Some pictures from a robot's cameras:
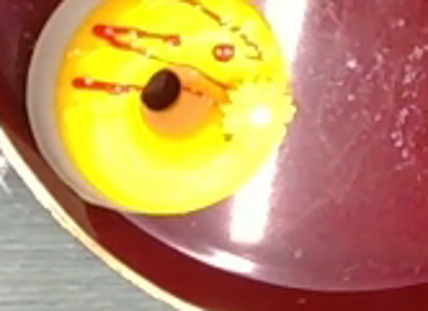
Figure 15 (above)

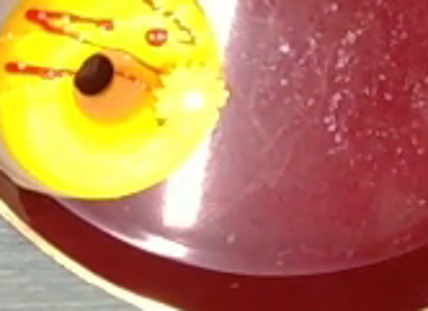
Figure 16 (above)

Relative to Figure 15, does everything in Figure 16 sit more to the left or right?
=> left
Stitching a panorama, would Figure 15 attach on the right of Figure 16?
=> no
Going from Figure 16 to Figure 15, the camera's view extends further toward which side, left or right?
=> left
